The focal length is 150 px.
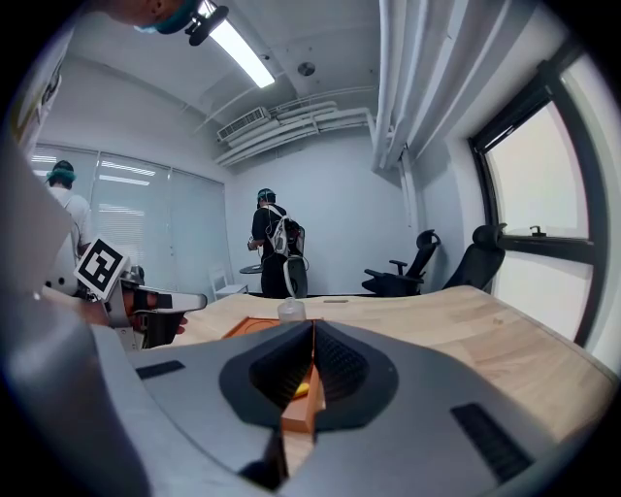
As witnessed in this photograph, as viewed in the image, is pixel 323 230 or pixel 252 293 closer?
pixel 323 230

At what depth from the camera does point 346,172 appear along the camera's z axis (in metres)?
2.05

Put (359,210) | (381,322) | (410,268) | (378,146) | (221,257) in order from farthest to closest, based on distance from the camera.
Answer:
1. (221,257)
2. (359,210)
3. (378,146)
4. (410,268)
5. (381,322)

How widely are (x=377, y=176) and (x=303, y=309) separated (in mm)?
2218

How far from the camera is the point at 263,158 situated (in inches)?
95.97

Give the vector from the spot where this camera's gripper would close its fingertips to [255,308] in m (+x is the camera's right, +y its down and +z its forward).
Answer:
(-0.280, 0.244, 0.565)

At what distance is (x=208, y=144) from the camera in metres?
2.00

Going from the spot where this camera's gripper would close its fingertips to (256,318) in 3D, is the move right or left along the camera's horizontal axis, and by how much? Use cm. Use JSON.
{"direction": "left", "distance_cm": 16.9}

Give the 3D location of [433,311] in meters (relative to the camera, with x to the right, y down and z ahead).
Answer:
(0.435, 0.228, 0.421)

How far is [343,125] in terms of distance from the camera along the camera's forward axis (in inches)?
68.64

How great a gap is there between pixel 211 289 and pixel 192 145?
247.4 cm

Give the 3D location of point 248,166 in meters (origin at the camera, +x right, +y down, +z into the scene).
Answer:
(-1.263, -1.607, 2.520)

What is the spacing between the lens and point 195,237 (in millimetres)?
1937

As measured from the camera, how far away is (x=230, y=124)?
1.63 meters

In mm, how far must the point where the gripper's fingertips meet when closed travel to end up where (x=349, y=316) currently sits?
472

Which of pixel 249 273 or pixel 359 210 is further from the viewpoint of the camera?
pixel 359 210

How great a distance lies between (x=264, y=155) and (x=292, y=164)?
66.8 centimetres

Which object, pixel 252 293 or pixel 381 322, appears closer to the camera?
pixel 381 322

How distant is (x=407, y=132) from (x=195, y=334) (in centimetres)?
201.9

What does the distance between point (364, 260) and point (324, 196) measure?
1.14 meters

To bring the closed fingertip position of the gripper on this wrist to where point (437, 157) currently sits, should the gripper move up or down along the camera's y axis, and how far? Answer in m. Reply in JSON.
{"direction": "up", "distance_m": 0.918}

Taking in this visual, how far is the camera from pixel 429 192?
4.334 ft

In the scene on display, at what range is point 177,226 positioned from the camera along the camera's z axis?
65.02 inches

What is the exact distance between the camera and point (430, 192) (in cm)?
129.8

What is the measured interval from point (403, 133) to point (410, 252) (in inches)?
50.85

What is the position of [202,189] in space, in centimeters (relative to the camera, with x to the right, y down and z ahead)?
(-187.6, -99.2, 203.3)

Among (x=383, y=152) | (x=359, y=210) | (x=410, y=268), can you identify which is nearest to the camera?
(x=410, y=268)
